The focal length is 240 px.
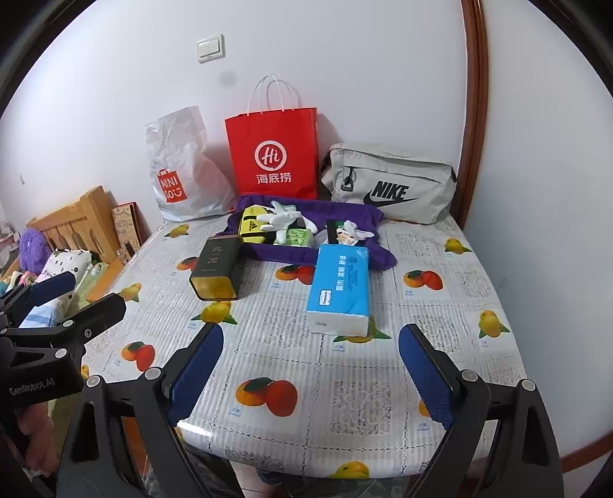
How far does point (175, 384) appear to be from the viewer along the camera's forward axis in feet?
0.210

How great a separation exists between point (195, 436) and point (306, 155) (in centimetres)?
63.1

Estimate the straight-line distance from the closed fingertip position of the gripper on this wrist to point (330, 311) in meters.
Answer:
0.191

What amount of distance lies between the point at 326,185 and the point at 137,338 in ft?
1.925

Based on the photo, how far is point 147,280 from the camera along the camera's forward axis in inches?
17.90

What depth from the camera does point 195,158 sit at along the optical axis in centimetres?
51.3

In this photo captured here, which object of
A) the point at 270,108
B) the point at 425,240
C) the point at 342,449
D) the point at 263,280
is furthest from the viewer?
the point at 270,108

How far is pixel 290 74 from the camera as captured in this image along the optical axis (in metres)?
0.517

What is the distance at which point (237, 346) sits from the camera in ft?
1.097

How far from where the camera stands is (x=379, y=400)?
26.1 centimetres

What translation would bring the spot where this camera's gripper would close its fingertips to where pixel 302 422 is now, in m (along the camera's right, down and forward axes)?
(-0.013, 0.166, 0.116)

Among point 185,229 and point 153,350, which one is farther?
point 185,229

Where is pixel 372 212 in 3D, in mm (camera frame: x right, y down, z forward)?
(151, -118, 563)

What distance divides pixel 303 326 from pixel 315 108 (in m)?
0.561

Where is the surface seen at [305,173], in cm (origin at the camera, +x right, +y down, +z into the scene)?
(-1.6, -23.3, 60.1)

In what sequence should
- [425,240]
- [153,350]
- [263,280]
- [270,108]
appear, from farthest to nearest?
[270,108]
[425,240]
[263,280]
[153,350]

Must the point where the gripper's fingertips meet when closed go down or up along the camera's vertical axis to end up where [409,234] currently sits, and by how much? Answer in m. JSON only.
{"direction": "up", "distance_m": 0.100}

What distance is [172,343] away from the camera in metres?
0.334

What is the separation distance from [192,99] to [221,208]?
1.293ft

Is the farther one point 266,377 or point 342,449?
point 266,377

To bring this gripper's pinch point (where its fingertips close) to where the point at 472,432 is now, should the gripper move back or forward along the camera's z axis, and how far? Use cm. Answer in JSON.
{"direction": "back", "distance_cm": 8.7}

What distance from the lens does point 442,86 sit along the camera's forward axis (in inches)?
19.20

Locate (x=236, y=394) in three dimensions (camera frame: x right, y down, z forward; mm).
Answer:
(-102, 184, 274)

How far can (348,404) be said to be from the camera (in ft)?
0.855

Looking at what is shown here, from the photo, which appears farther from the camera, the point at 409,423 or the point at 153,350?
the point at 153,350

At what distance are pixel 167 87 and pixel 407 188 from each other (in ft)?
2.701

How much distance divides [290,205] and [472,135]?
621 mm
